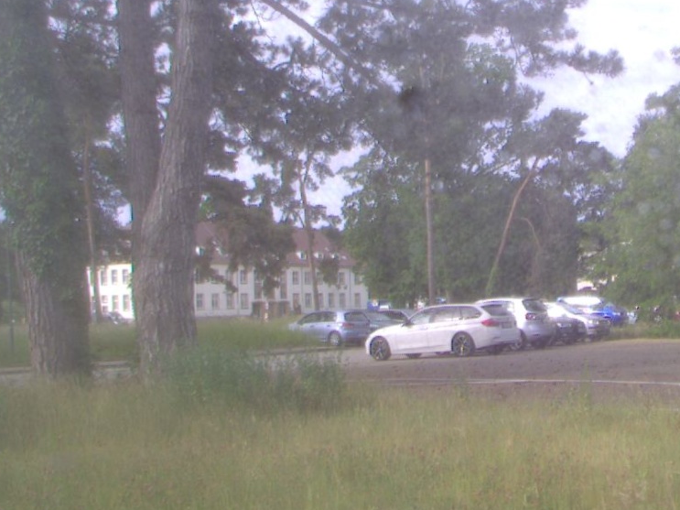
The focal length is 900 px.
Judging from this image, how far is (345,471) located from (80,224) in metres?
7.66

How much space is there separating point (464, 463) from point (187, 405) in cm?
394

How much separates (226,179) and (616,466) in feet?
122

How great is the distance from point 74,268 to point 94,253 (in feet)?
1.29

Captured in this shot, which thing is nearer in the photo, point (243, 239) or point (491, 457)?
point (491, 457)

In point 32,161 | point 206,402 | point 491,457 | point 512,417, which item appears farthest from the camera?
point 32,161

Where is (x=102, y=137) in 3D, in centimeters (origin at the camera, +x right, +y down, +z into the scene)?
(-1555, -747, 6582)

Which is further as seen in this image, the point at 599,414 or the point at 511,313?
the point at 511,313

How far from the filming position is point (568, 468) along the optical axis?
17.6 ft

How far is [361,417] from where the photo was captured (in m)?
7.91

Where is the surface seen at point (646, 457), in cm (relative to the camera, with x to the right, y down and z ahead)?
(209, 133, 583)

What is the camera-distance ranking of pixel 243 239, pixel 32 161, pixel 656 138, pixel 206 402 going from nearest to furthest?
1. pixel 206 402
2. pixel 32 161
3. pixel 656 138
4. pixel 243 239

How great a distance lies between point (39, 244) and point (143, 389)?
252 centimetres

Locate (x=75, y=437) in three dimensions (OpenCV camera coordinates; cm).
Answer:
(-227, 156, 840)

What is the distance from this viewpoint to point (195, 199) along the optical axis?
41.3 ft

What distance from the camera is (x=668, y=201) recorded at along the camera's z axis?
89.6 feet

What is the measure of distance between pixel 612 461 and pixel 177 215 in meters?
8.01

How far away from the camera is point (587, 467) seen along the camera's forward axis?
5.53 m

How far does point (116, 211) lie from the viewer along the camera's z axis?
82173 millimetres

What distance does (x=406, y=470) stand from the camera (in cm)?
603

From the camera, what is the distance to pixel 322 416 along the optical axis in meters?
9.08

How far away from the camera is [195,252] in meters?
12.7

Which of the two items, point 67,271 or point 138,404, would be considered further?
point 67,271
